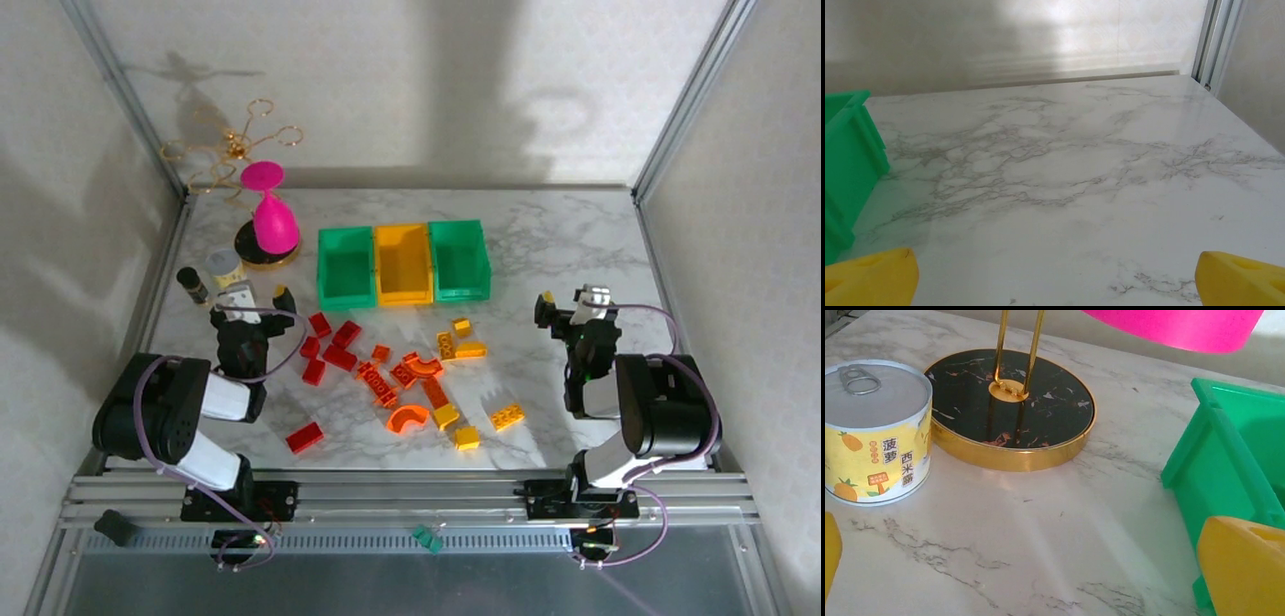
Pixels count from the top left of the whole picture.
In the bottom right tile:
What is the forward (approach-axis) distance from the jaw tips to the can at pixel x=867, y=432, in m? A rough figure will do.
It's 0.09 m.
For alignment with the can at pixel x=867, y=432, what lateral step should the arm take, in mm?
Approximately 81 mm left.
